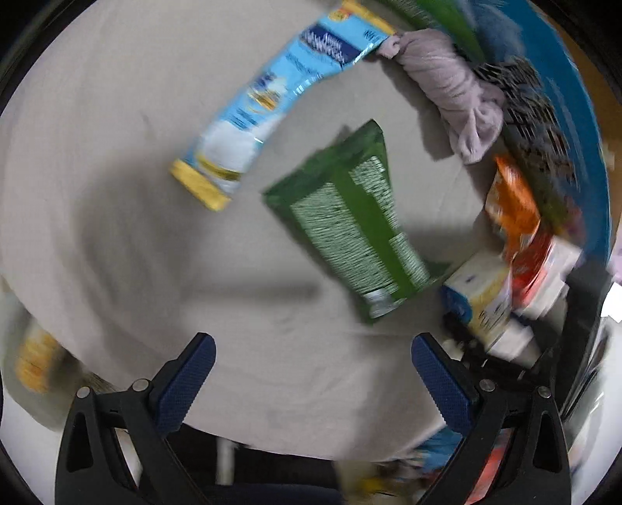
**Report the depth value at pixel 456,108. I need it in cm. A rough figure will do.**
It's roughly 12 centimetres from the lens.

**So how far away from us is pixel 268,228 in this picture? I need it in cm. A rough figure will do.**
I'd estimate 14 centimetres.

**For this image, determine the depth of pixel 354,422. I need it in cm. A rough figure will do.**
Maybe 24 centimetres.

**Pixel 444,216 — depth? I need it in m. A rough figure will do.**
About 0.16 metres from the camera.

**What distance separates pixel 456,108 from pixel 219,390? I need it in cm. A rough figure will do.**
Somewhere around 30 centimetres.

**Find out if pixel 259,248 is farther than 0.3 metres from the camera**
No.

